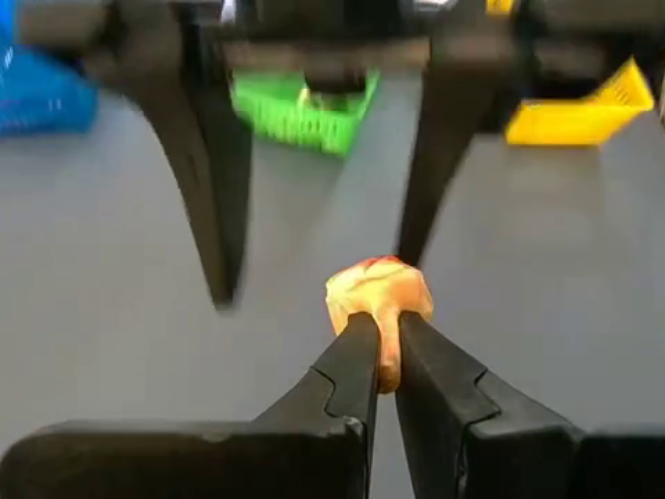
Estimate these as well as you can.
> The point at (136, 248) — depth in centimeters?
33.5
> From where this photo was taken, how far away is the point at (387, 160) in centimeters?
38.9
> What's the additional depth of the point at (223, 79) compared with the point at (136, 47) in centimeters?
2.1
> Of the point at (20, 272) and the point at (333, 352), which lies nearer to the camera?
point at (333, 352)
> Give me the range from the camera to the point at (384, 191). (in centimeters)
36.9
